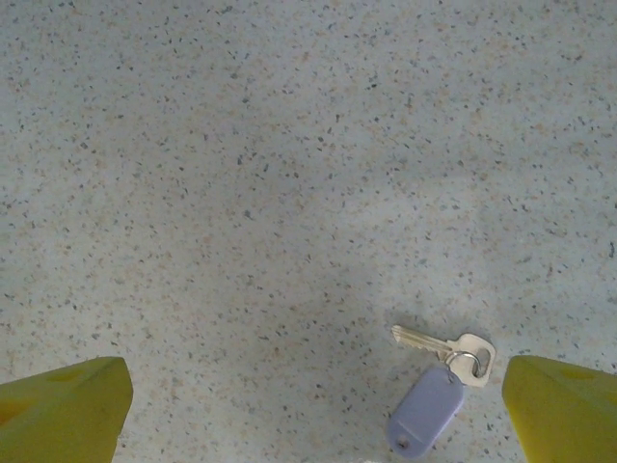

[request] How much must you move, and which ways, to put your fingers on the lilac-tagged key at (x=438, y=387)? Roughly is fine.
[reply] Right by 6 centimetres; down by 8 centimetres; forward by 7 centimetres
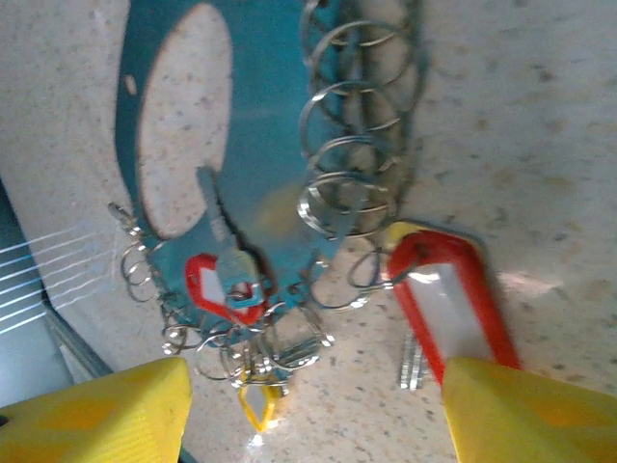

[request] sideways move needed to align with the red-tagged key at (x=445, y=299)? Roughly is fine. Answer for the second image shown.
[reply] Right by 3 centimetres
